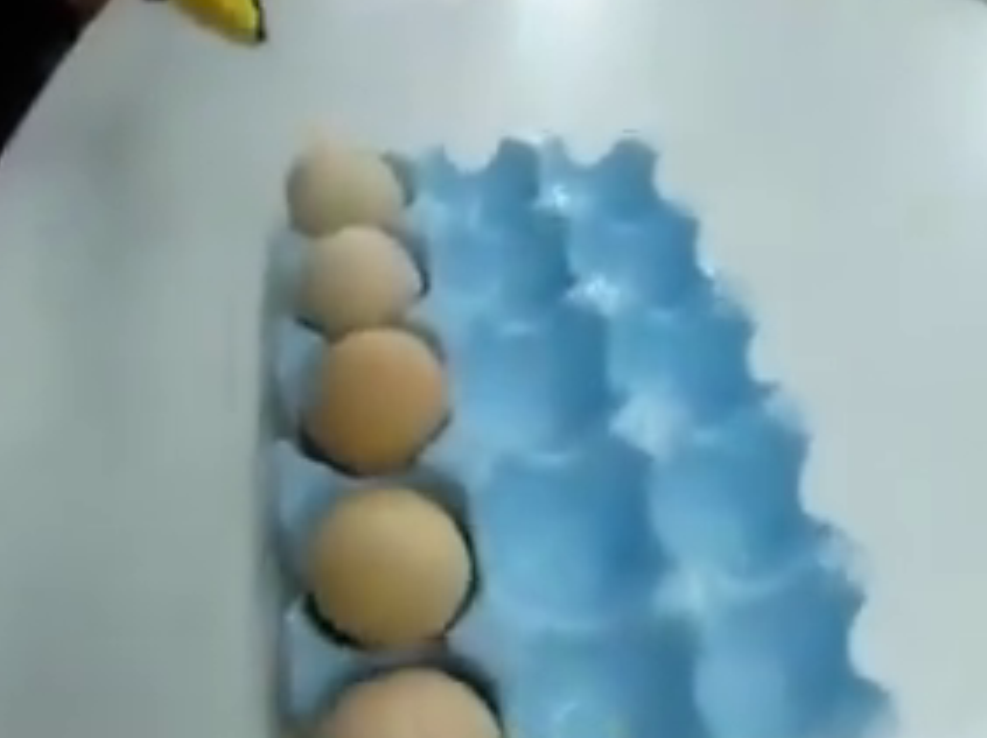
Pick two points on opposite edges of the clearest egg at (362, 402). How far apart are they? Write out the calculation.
Real size: about 3.5 cm
Edges: (309, 402), (446, 402)
Size in pixels = 446 - 309 = 137 px
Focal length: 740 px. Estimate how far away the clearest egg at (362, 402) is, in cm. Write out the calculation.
Distance from the camera = focal length * real size / size in pixels = 740 * 3.5 / 137 = 18.9 cm
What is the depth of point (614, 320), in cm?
21.0
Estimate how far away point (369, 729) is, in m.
0.14
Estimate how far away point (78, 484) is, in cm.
22.4
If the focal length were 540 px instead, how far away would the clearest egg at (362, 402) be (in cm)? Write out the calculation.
Distance from the camera = focal length * real size / size in pixels = 540 * 3.5 / 137 = 13.8 cm
